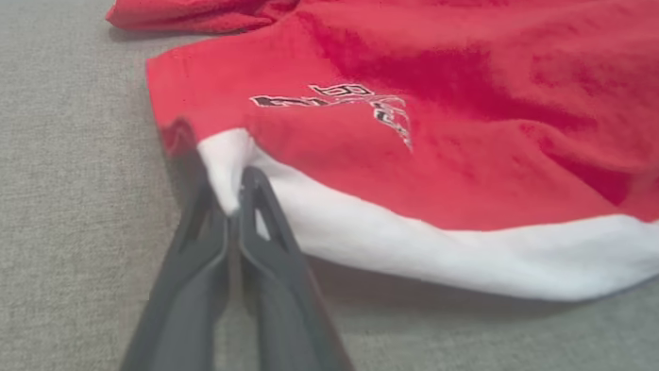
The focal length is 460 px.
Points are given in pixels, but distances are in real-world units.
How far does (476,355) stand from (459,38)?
4.51 inches

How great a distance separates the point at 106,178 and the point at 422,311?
0.388 ft

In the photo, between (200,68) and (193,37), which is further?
(193,37)

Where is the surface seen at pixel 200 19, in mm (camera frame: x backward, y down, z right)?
(-239, -90, -69)

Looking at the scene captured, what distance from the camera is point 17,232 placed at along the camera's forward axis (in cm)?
14.7

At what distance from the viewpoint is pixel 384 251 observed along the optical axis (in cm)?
12.4

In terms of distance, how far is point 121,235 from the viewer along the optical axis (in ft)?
0.506

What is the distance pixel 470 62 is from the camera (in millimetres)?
190

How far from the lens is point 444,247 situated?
0.439 feet

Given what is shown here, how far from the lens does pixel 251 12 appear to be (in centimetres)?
24.4

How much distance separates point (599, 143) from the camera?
0.178 m

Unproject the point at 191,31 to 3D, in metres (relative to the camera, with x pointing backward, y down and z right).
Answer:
(-0.243, -0.084, -0.075)

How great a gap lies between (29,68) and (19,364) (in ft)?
0.486

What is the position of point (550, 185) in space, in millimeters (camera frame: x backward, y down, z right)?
(-168, -1, 70)

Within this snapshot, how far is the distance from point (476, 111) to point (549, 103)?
2.4cm

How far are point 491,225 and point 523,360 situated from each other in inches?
1.57

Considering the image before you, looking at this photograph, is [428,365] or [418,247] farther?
[428,365]

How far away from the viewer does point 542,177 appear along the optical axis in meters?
0.169

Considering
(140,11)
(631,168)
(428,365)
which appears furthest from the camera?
(140,11)

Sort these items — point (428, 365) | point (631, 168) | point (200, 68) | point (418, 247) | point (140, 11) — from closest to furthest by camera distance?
point (418, 247), point (428, 365), point (631, 168), point (200, 68), point (140, 11)

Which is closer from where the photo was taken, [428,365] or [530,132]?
[428,365]

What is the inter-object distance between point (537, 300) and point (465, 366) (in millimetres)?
36

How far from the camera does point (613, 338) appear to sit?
168mm
